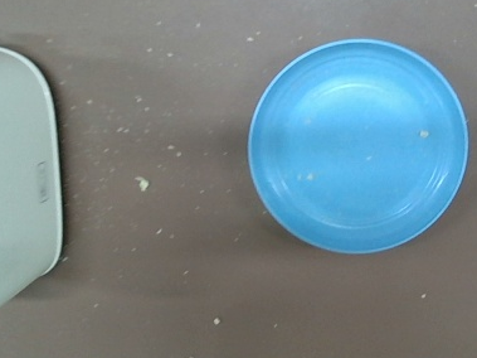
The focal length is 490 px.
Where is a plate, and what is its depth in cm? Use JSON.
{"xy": [359, 143], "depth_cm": 46.1}
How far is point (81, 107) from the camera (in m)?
0.468
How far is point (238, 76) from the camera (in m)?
0.454
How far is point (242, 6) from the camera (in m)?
0.436
